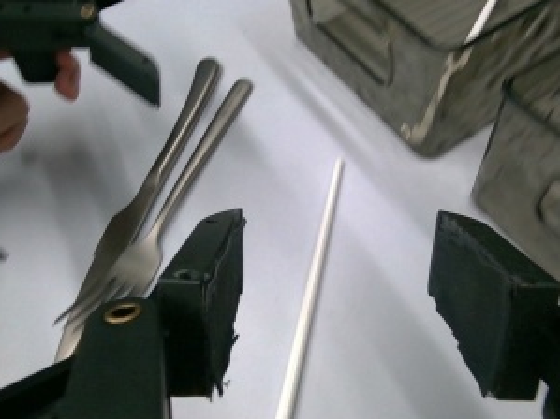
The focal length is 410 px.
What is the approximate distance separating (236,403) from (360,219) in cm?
10.8

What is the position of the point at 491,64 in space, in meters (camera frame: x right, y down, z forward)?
(0.096, -0.066, 0.180)

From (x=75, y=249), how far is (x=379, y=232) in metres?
0.177

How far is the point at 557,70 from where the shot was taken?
0.522 feet

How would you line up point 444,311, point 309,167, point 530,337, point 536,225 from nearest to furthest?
point 530,337
point 444,311
point 536,225
point 309,167

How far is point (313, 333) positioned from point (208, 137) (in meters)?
0.144

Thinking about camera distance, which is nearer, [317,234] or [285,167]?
[317,234]

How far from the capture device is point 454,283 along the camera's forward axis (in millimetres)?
88

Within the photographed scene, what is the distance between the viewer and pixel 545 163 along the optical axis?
0.144m

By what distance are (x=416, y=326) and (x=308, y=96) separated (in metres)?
0.163

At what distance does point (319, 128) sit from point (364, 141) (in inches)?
1.21

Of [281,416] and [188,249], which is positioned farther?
[281,416]

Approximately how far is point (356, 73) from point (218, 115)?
0.313ft

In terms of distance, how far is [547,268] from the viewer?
176mm

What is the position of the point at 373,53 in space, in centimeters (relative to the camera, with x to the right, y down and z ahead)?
(6.5, -10.8, 27.9)

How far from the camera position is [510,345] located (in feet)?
0.229

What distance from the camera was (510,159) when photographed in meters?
0.161

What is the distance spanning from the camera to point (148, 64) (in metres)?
0.189

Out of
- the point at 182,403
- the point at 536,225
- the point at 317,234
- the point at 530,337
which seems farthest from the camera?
the point at 317,234

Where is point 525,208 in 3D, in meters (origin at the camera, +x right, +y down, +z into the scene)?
(0.105, 0.000, 0.169)

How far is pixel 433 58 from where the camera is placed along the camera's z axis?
6.73 inches

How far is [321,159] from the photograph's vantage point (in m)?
0.243

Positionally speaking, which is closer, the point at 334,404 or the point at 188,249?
the point at 188,249
